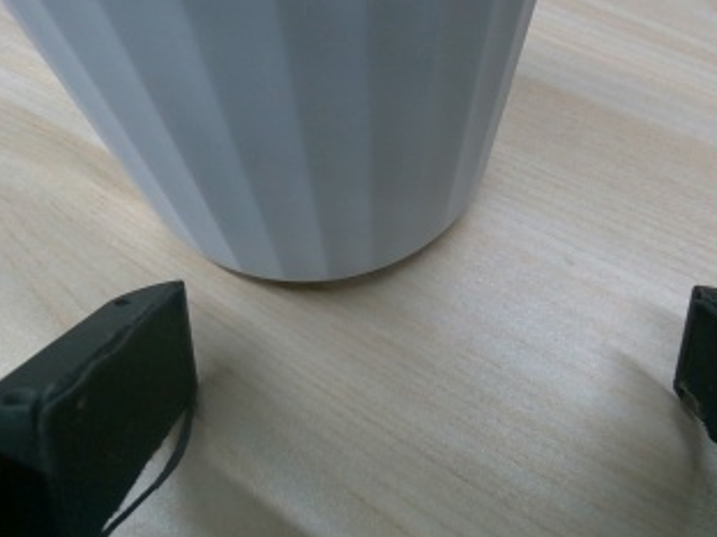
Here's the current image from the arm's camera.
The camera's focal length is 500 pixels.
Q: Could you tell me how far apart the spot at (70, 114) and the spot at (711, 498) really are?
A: Approx. 17.1 cm.
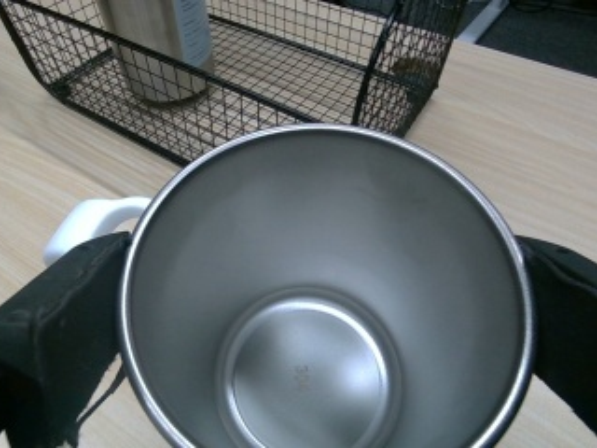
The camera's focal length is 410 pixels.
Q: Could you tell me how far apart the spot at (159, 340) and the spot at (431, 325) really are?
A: Approx. 6.5 cm.
